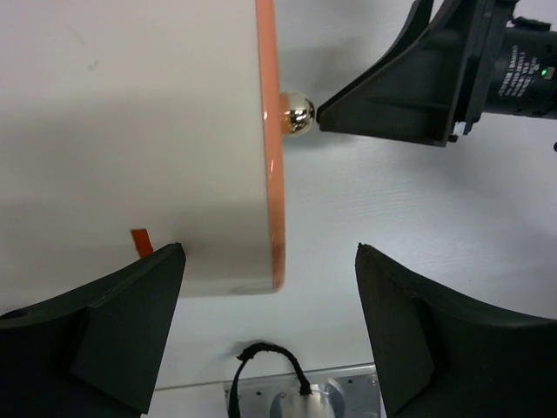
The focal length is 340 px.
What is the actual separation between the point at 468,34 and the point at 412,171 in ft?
0.721

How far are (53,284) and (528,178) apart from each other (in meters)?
0.485

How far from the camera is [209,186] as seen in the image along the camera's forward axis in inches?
5.54

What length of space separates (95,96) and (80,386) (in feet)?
0.328

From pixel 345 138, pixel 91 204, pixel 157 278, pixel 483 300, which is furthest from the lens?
pixel 483 300

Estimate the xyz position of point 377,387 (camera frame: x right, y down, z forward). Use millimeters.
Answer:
(123, 229, 436)

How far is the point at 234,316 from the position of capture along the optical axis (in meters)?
0.419

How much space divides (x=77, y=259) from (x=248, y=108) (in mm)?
104

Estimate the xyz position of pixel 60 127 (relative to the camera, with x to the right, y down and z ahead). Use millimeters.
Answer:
(-85, -31, 129)

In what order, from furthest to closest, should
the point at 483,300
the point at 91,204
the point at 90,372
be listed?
the point at 483,300
the point at 91,204
the point at 90,372

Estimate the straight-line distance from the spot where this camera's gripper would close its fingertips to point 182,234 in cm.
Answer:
3.8

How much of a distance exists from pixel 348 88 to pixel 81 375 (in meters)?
0.255

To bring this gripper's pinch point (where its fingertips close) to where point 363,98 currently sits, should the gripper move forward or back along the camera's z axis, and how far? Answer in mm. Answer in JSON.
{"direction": "forward", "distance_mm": 70}

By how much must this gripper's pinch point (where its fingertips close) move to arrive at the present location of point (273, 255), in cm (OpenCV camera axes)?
(0.3, 0.3, 1.1)

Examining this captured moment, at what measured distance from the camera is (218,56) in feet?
0.414

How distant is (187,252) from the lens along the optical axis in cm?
15.7

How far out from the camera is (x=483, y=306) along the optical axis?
3.06 inches

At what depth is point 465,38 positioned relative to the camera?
0.193 metres

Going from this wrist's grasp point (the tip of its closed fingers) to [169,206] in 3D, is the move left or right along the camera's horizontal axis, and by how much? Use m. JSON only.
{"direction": "left", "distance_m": 0.041}

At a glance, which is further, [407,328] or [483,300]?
[483,300]

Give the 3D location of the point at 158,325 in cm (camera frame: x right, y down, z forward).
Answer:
(-4.4, 4.2, 12.2)

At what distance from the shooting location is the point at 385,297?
0.352ft

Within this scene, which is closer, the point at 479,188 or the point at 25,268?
the point at 25,268

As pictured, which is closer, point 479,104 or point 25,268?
point 25,268

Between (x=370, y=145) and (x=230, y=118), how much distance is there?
0.941 feet

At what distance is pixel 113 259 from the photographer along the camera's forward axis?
156 millimetres

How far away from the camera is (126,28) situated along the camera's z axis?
0.405 ft
